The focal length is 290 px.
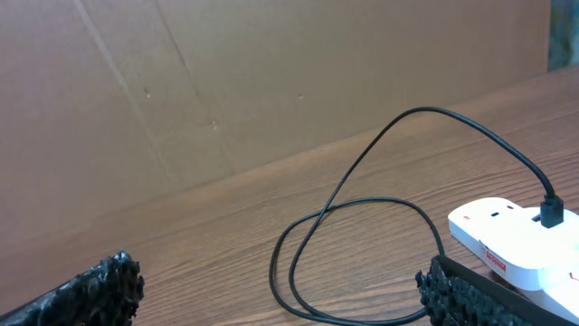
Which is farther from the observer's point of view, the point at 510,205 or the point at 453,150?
the point at 453,150

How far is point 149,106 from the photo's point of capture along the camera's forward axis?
1.981 ft

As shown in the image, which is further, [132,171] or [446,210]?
[132,171]

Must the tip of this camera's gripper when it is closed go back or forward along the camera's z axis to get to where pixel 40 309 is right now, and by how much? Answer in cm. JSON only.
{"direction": "back", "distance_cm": 3.5}

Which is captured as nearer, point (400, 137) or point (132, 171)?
point (400, 137)

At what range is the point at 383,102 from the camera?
0.59 metres

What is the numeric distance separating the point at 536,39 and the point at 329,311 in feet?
2.02

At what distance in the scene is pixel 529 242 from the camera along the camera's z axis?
21.6 centimetres

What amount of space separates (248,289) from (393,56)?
47.7 cm

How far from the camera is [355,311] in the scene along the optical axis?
0.897 ft

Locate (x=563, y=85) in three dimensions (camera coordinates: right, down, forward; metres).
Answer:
(0.470, -0.129, 0.496)

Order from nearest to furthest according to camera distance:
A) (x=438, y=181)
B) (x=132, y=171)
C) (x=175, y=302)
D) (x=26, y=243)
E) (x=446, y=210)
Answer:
(x=446, y=210)
(x=175, y=302)
(x=438, y=181)
(x=132, y=171)
(x=26, y=243)

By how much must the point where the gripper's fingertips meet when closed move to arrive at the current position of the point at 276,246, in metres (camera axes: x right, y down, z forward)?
(-0.014, 0.078, 0.293)

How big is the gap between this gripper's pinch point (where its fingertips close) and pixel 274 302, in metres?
0.25

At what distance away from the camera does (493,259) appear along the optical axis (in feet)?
0.75

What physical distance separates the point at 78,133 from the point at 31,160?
0.14 meters

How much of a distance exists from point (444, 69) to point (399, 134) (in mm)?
160

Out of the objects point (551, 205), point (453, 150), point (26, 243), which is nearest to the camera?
point (551, 205)

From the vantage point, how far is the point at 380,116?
0.60 m

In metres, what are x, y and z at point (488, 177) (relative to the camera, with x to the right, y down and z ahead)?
(0.253, 0.021, 0.367)

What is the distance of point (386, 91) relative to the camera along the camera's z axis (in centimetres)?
58.2

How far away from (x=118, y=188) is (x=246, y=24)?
47.0 cm

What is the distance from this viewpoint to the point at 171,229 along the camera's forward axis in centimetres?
53.3

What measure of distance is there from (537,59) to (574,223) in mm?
494

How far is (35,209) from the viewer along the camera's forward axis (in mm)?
708

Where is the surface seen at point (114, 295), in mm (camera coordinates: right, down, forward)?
(-47, 37, 80)

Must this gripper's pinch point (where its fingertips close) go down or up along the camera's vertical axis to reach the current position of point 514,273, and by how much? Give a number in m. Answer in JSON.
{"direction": "down", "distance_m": 0.048}
